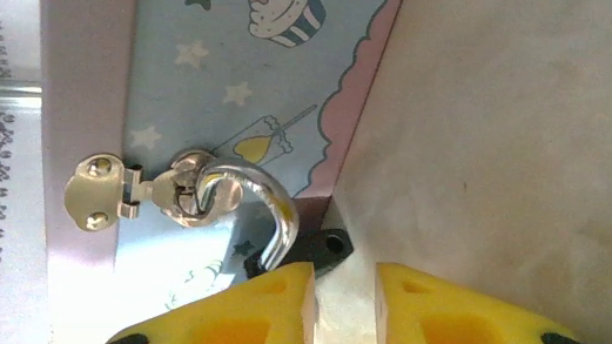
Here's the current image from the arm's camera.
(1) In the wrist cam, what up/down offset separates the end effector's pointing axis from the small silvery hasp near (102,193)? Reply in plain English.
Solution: The up/down move of the end effector in its own frame that lines it up with the small silvery hasp near (102,193) is 1.1 cm up.
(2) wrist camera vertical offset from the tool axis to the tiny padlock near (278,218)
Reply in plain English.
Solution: Viewed through the wrist-mounted camera, the tiny padlock near (278,218) is displaced vertically from the gripper's boresight by 0.3 cm up.
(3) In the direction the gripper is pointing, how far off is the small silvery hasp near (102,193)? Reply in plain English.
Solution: Projected onto the approach axis, the distance from the fingertips to the small silvery hasp near (102,193) comes to 1.6 cm.
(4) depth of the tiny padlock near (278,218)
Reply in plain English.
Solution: In this image, the depth of the tiny padlock near (278,218) is roughly 10.7 cm.
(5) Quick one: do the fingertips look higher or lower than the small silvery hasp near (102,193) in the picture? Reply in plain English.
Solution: The fingertips are lower in the picture.
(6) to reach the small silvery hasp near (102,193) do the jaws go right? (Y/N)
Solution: N.
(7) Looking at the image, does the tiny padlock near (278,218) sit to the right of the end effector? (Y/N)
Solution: N.
